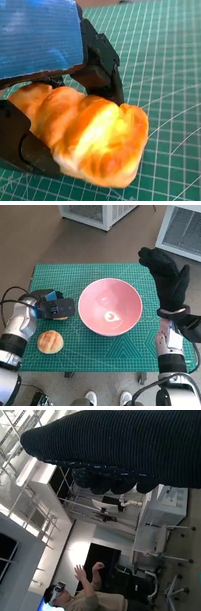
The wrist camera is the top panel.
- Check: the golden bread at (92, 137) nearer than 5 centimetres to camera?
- No.
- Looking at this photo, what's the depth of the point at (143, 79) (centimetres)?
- The camera is 19.6 centimetres from the point at (143, 79).
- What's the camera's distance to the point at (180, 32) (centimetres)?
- Approximately 22.7 centimetres.
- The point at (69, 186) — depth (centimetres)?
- 14.5 centimetres.
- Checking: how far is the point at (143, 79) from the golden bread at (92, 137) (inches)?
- I'd say 4.2 inches.
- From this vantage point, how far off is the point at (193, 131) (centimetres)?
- Looks like 15.4 centimetres.
